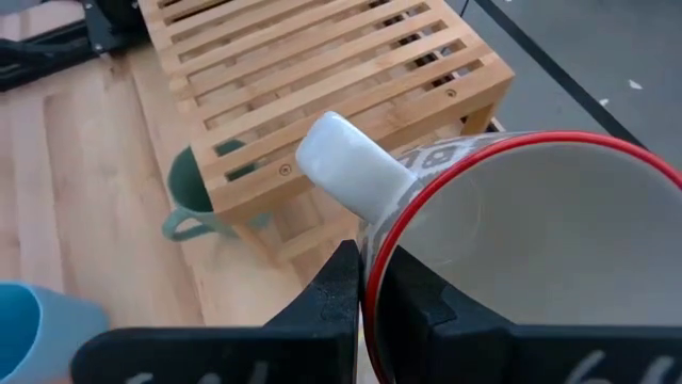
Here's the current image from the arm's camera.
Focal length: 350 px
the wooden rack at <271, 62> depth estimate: 0.30m.
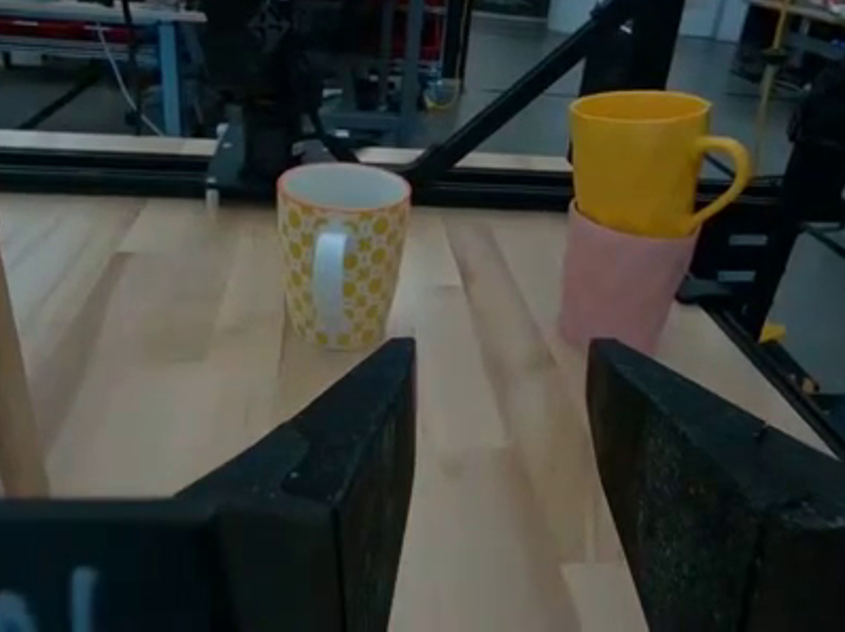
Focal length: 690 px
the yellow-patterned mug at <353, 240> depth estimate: 0.42m.
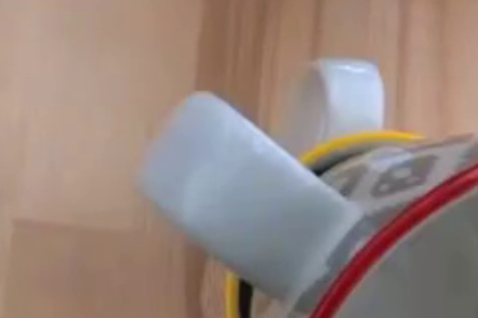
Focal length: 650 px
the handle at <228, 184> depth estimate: 0.08m.
